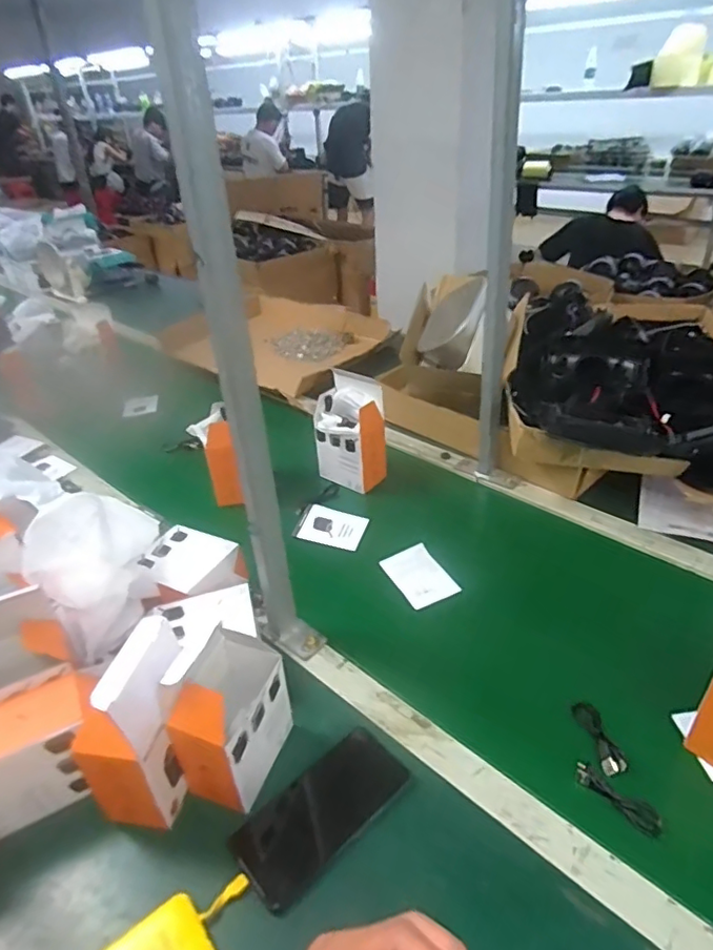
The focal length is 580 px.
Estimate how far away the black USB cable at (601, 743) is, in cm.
58.5
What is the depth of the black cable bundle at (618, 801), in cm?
53.3
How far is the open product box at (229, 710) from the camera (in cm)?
53.8
